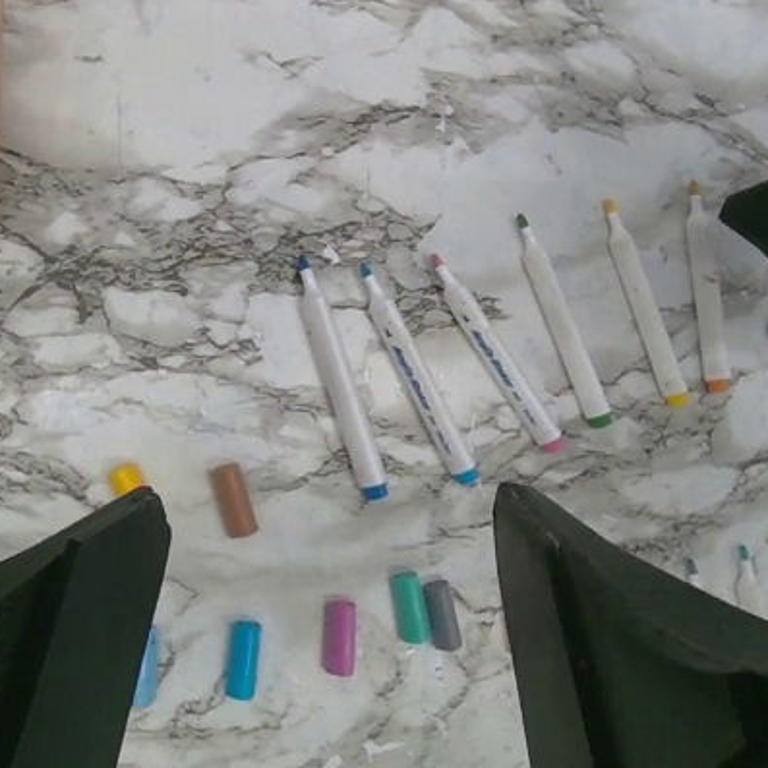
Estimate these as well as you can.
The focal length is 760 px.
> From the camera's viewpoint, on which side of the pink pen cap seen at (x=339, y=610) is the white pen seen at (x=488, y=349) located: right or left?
Right.
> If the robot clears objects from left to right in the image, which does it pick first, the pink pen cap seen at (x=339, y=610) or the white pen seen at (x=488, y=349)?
The pink pen cap.
